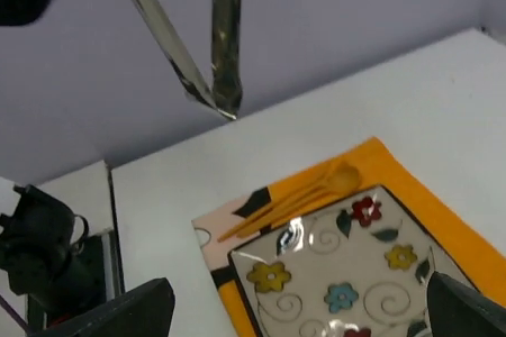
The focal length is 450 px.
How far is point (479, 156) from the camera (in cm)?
58.1
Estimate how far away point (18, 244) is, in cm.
43.4
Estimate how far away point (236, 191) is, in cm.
62.3
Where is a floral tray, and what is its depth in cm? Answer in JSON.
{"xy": [331, 283], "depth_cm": 47.7}
